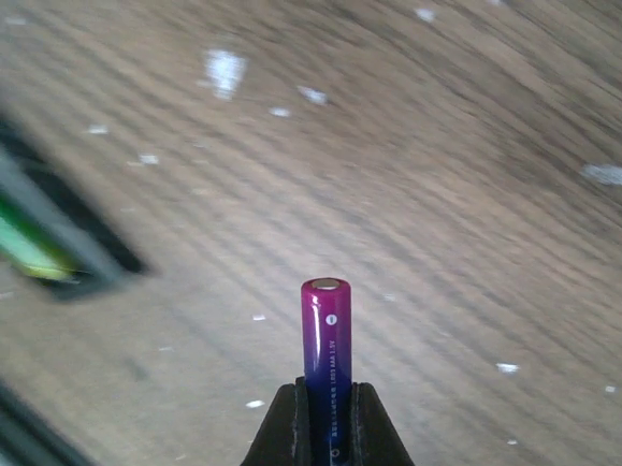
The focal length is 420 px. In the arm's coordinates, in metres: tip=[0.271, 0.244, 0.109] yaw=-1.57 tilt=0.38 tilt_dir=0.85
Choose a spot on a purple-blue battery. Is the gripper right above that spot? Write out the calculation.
Purple-blue battery: pixel (326, 295)
Where the gripper would land: (348, 408)
Gap right in the image: about -0.001 m
Gap up in the image: about 0.030 m
Image right, in the arm's axes = (cos(yaw), sin(yaw)) = (cos(-1.57), sin(-1.57)) = (0.001, -1.000)
Image up, in the arm's axes = (-sin(yaw), cos(yaw)) = (1.000, 0.001)
Move = gap right * image right + gap up * image up = -0.001 * (0.001, -1.000) + 0.030 * (1.000, 0.001) = (0.030, 0.001) m
New position = tip + move = (0.271, 0.244) + (0.030, 0.001) = (0.301, 0.245) m
Distance to move = sqrt(0.030^2 + 0.001^2) = 0.030 m
Lined up (within 0.02 m)? 0.030 >= 0.02, so no
